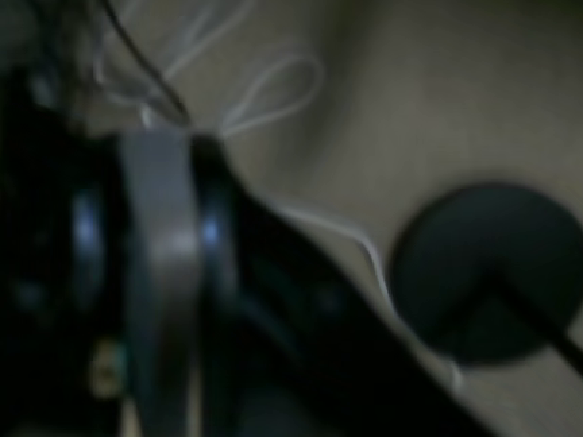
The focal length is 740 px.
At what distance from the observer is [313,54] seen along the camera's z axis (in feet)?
1.59

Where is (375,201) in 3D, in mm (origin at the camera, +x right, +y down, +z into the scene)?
(55, -11, 519)

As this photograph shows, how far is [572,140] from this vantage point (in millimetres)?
522

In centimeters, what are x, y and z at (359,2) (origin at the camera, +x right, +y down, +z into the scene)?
(4.0, -13.5, 47.8)

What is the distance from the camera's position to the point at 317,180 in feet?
1.67

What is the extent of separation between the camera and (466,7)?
48.7 centimetres

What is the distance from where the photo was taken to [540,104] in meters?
0.51

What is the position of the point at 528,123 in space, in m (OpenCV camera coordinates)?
(0.151, -0.062, 0.515)

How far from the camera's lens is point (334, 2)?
0.48 meters

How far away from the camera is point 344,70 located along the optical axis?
490mm

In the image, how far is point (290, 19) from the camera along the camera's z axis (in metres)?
0.48

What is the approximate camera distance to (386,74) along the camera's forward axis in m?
0.49
